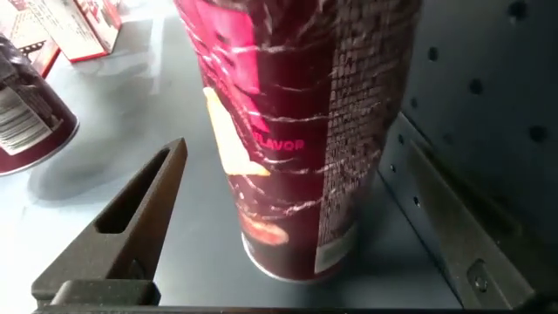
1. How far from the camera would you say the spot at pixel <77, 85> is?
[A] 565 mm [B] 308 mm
[B] 308 mm
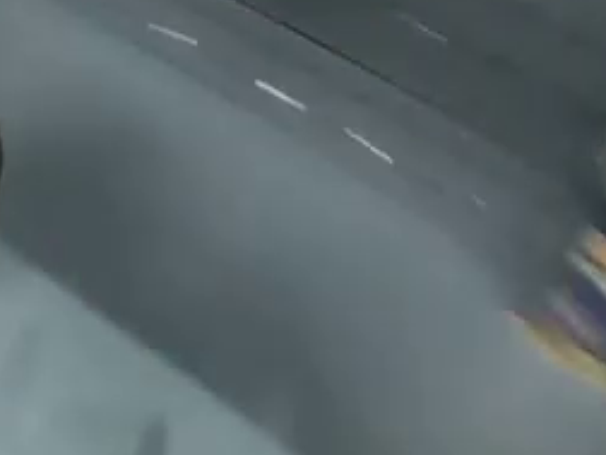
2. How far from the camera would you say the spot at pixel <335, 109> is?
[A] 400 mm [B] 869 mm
[A] 400 mm
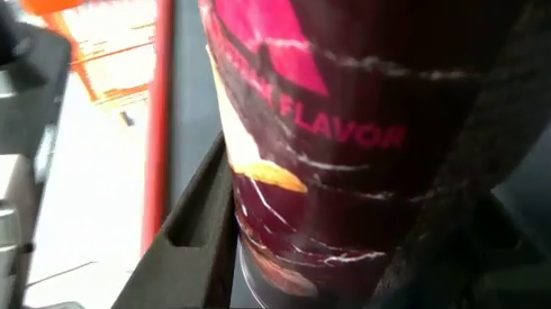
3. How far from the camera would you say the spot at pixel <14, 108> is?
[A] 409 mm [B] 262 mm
[A] 409 mm
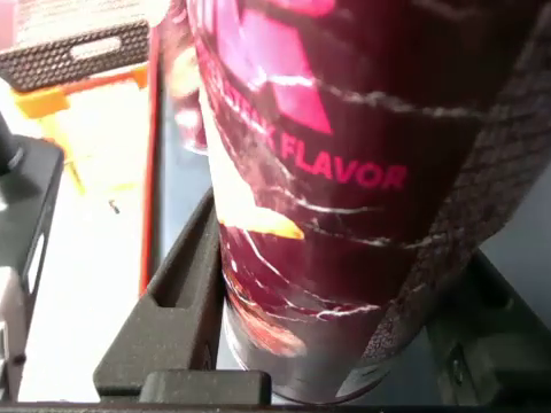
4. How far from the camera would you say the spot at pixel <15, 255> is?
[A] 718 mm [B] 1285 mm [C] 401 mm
[C] 401 mm
